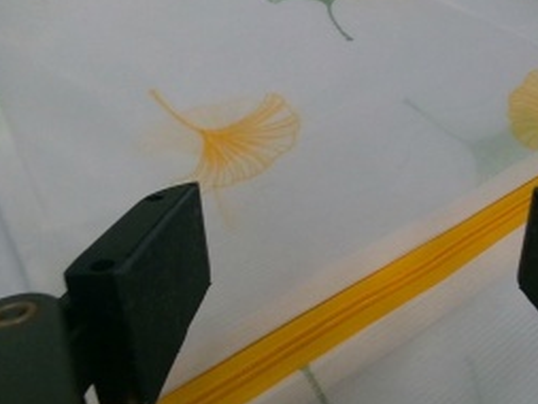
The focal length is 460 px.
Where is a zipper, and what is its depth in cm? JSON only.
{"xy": [256, 368], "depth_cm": 12.5}
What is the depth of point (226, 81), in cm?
18.6
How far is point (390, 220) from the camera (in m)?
0.15
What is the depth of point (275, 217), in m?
0.15
